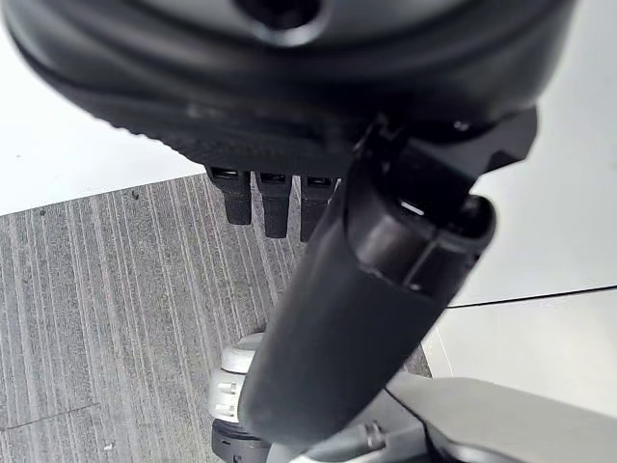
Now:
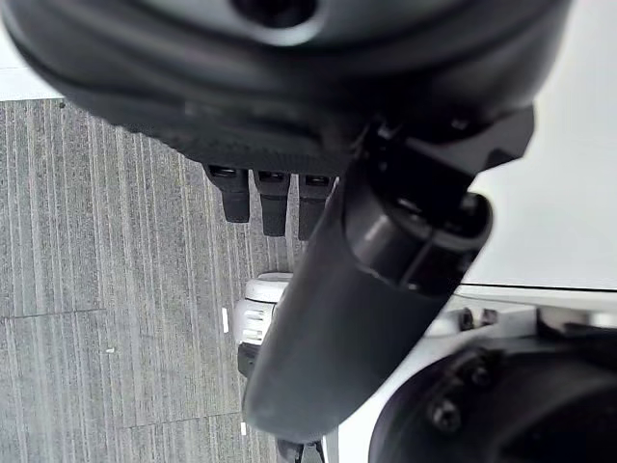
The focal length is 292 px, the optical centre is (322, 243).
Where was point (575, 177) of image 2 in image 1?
[499, 193]
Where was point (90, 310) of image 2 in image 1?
[83, 407]
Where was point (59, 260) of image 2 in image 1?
[49, 362]
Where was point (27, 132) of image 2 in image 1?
[11, 243]
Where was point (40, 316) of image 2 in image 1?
[34, 423]
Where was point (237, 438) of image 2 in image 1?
out of view
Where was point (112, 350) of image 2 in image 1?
[110, 447]
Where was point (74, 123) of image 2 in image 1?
[55, 227]
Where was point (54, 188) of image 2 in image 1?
[40, 291]
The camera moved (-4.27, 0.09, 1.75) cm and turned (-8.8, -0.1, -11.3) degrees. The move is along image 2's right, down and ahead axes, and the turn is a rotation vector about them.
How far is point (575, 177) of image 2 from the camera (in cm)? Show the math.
In image 1: (499, 193)
Lens distortion: small
Without the rotation = (499, 193) rotated by (8.8, 0.1, 11.3) degrees = (516, 183)
Parallax in x = 516 − 575 = -59 px
Pixels from centre = 516 − 322 = 194 px
Depth = (focal length × move right − pixels from centre × move ahead) / parallax = (292 × (-4.27) − 194 × 1.75) / (-59) = (-1246.84 − 339.5) / (-59) = -1586.34 / (-59) = 26.9 cm
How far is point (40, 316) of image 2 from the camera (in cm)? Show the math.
In image 1: (34, 423)
Lens distortion: too large to triangulate
Estimated depth ≈ 54.8 cm
